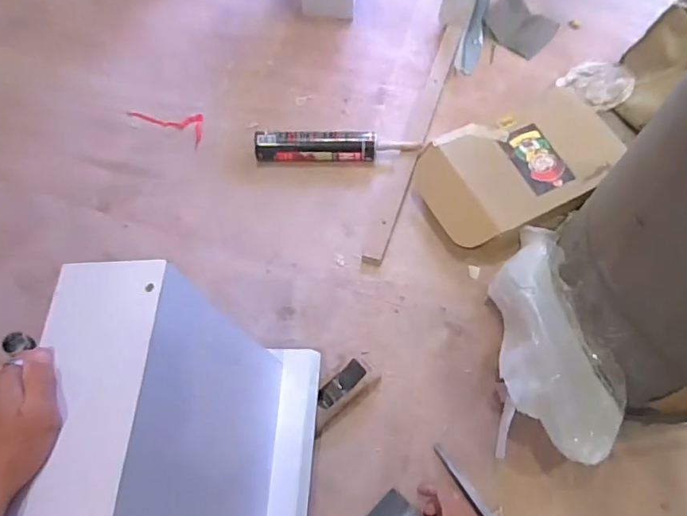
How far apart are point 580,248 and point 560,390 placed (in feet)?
0.662

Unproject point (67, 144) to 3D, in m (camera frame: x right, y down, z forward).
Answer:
(-0.515, -0.203, 0.976)

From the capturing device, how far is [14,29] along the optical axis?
1220 mm

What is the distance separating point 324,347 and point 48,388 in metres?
0.435

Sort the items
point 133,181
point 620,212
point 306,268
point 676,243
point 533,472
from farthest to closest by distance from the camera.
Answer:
point 133,181
point 306,268
point 533,472
point 620,212
point 676,243

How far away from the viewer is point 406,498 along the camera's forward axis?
2.193ft

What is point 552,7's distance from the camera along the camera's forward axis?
115.5 centimetres

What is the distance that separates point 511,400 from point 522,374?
3.9 centimetres

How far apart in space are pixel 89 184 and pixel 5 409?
25.12 inches

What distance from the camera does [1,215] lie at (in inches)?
37.85

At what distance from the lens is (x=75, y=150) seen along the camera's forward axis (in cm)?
96.6

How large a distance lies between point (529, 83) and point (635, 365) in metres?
0.631

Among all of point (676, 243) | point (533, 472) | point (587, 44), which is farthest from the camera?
point (587, 44)

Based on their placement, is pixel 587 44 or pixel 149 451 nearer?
pixel 149 451

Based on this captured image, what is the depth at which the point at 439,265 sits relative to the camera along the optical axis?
85.2 cm

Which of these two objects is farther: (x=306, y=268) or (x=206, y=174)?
(x=206, y=174)

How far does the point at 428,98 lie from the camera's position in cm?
101.5

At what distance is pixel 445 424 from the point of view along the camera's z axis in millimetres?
723

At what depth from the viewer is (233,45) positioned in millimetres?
1082

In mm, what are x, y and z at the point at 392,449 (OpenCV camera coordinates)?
(72, 283, 703)

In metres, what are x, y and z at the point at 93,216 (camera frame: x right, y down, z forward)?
(-0.431, -0.065, 0.883)

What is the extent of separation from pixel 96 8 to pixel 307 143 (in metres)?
0.683

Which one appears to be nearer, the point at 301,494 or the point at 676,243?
the point at 676,243
